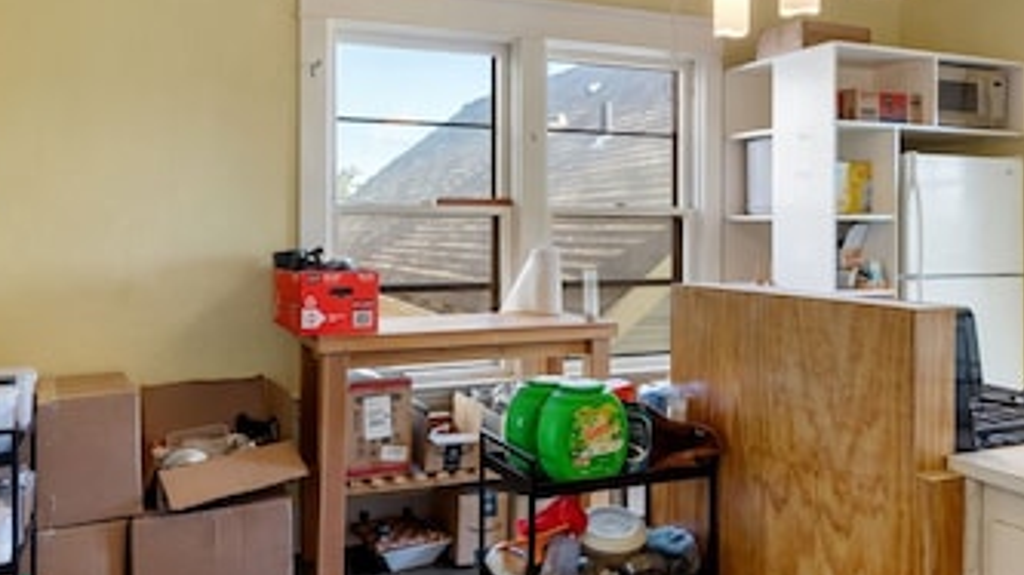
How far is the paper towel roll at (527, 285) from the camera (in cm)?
347.5
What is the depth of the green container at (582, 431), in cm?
178.2
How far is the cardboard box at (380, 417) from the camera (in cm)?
311.9
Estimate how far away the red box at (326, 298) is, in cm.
290.6
